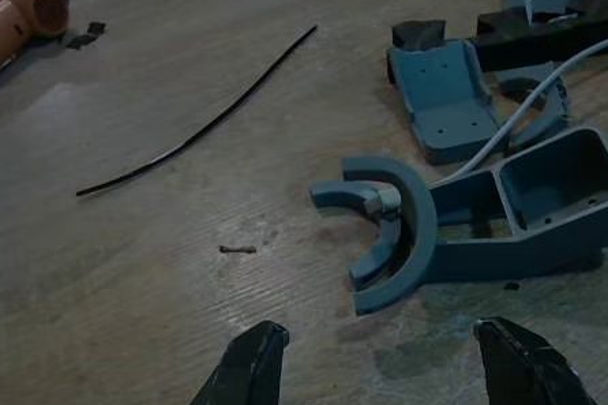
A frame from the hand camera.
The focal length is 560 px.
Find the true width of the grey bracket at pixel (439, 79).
4.0 centimetres

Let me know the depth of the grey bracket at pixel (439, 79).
28.7 centimetres

